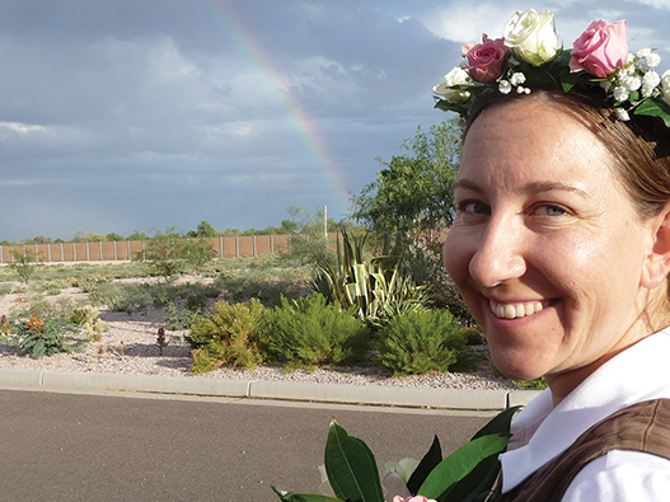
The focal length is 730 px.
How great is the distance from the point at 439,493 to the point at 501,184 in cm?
51

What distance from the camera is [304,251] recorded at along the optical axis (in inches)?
828

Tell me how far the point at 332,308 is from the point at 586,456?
933 cm

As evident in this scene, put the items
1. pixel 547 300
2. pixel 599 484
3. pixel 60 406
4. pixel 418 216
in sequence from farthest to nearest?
pixel 418 216 > pixel 60 406 > pixel 547 300 > pixel 599 484

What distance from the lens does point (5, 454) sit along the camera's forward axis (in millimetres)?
6270

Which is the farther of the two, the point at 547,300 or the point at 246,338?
the point at 246,338

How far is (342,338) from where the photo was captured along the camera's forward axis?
9320mm

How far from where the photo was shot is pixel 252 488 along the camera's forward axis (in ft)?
17.1

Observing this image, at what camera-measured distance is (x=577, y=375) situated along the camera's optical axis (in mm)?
1243

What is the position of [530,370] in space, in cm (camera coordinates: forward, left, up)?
(120, -32, -20)

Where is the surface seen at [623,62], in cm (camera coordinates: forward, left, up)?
(124, -49, 32)

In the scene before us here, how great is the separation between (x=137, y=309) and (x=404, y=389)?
11.0m

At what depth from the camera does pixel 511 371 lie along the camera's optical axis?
47.9 inches

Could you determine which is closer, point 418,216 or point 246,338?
point 246,338

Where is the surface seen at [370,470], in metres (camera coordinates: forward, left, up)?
(1.19, -0.06, -0.35)

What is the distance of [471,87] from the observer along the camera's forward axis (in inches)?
54.2

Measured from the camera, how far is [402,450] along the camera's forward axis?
5.96m

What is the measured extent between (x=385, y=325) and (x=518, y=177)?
31.0 feet

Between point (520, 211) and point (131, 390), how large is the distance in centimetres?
841

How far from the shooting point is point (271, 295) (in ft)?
54.0

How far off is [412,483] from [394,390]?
6595 mm

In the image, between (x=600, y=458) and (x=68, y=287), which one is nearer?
(x=600, y=458)

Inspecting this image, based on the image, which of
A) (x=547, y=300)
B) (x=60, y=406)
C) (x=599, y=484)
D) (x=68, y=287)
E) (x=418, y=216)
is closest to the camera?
(x=599, y=484)
